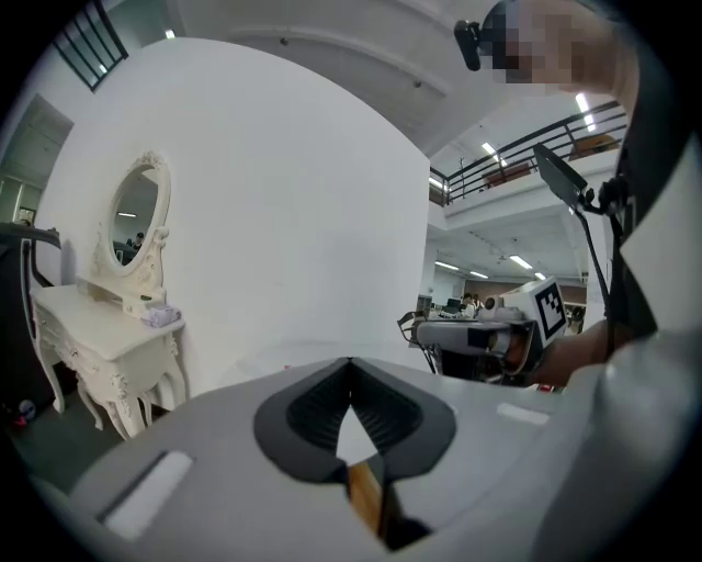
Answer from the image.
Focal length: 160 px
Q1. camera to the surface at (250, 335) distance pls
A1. 69.5 cm

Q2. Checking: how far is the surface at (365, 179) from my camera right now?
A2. 82.2 cm

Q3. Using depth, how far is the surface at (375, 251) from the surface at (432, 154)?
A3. 468.2 cm

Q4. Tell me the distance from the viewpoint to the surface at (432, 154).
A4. 351.4 cm

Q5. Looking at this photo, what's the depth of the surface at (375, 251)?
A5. 85.4 cm

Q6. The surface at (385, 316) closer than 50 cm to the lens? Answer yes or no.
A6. no

